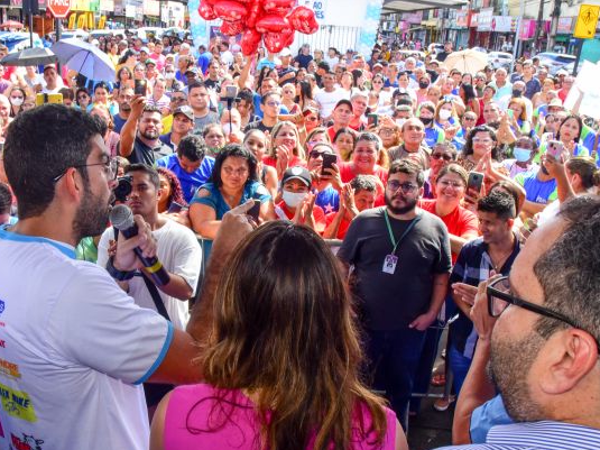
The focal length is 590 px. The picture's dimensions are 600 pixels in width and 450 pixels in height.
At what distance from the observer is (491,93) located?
11383 millimetres

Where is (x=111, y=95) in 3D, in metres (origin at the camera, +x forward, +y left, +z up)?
(10.67, 3.45, 2.36)

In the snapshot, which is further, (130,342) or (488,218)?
(488,218)

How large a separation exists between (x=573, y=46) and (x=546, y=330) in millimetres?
44984

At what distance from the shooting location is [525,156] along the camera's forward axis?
629 cm

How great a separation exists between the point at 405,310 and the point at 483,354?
75.7 inches

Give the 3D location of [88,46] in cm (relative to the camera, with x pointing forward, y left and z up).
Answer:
(1023, 372, 314)

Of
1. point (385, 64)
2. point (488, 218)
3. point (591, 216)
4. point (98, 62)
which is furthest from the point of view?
point (385, 64)

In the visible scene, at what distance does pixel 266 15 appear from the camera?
360 inches

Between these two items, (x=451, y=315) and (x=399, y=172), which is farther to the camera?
(x=451, y=315)

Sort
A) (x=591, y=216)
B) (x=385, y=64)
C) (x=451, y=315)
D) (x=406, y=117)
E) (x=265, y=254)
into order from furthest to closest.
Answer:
(x=385, y=64), (x=406, y=117), (x=451, y=315), (x=265, y=254), (x=591, y=216)

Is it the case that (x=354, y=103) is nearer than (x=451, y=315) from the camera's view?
No

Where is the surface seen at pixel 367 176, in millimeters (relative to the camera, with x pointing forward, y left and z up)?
(4821, -527, 382)

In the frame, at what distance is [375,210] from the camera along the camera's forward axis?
12.6 ft

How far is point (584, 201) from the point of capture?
1159 mm

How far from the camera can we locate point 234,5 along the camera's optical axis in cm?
900

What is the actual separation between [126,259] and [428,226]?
2.12 m

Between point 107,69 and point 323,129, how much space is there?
5364mm

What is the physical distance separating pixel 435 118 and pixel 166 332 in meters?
7.70

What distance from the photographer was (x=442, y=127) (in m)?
8.45

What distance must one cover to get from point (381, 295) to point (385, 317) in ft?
0.45

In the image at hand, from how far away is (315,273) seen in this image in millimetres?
1393

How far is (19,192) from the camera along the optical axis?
5.35ft
